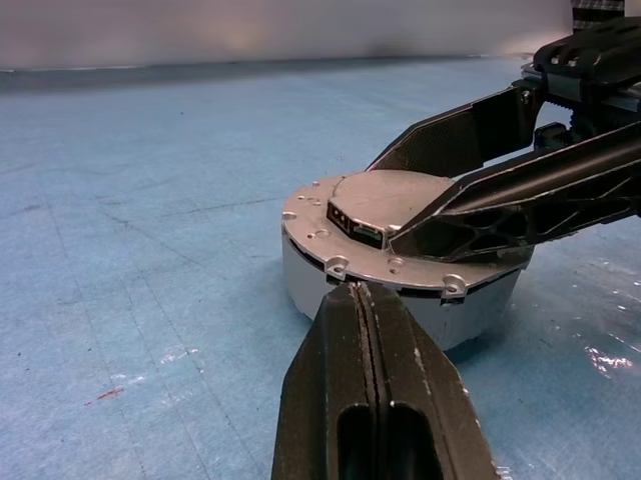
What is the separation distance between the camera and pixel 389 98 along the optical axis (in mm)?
471

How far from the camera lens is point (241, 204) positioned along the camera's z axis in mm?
236

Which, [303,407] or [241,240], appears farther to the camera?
[241,240]

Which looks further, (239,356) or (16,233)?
(16,233)

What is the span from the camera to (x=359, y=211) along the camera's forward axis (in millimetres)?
130

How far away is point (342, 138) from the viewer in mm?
343

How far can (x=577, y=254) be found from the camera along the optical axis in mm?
214

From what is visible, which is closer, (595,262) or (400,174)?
(400,174)

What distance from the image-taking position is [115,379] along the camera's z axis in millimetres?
132

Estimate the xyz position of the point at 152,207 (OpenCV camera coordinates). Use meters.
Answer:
(-0.098, -0.020, 0.227)

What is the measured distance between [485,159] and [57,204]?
0.751 ft

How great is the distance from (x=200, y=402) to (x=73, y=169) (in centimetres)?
21.2

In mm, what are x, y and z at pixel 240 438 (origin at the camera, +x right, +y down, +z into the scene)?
(-25, 59, 119)

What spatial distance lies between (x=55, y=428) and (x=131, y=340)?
0.04m

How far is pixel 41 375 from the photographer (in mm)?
131

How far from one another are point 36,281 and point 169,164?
0.430 ft

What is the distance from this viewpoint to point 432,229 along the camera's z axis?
0.393 feet

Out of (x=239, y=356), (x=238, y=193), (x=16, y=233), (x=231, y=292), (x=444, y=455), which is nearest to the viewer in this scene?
(x=444, y=455)

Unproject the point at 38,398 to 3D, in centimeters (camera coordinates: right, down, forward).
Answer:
(-9.1, 5.0, 12.4)

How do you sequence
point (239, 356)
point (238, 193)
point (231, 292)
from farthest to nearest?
point (238, 193), point (231, 292), point (239, 356)

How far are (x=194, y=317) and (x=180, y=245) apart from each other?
5.3 cm

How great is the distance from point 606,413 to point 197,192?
0.23 meters

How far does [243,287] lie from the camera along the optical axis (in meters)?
0.17
